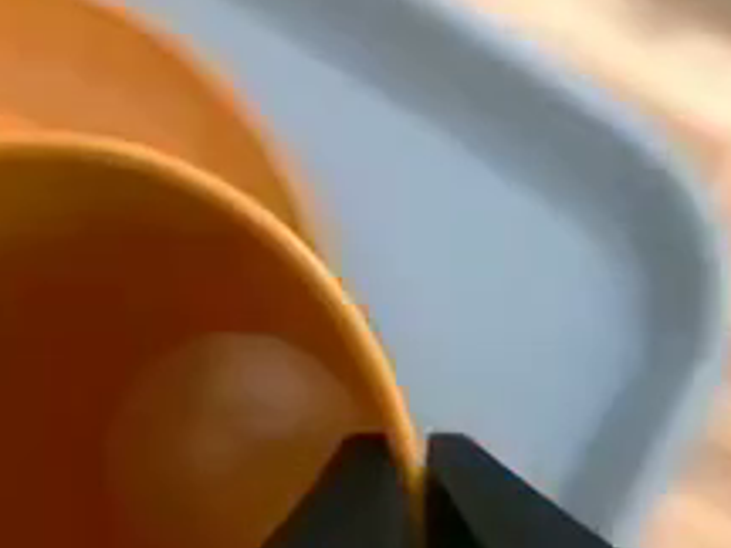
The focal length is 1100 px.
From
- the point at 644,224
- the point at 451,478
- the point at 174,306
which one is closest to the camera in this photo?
the point at 451,478

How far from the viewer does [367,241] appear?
38.9 centimetres

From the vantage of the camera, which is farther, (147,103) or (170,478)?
(147,103)

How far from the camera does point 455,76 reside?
0.41 meters

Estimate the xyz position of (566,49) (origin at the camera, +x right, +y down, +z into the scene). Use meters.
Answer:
(0.076, -0.085, 0.419)

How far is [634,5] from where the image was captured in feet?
1.39

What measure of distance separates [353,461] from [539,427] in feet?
0.98

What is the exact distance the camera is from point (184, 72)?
1.146 feet

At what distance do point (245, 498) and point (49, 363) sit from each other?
0.03m

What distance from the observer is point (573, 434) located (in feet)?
1.26

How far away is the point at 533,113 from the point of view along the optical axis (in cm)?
40.8

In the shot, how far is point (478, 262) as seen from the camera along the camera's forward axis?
396 mm

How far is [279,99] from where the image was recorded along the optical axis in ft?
1.29

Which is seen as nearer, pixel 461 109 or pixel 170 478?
pixel 170 478

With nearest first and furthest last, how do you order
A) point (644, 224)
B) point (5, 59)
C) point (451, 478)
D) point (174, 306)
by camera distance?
point (451, 478) < point (174, 306) < point (5, 59) < point (644, 224)

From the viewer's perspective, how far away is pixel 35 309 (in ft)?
0.45

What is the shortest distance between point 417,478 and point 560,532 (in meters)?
0.02

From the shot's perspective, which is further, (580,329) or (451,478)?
(580,329)

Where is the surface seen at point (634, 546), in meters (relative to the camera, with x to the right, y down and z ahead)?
(0.091, 0.093, 0.374)

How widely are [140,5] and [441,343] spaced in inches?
6.35

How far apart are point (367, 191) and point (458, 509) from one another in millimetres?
311

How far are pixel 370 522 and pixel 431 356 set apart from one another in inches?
11.94

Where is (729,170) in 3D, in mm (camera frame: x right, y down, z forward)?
(137, -39, 423)
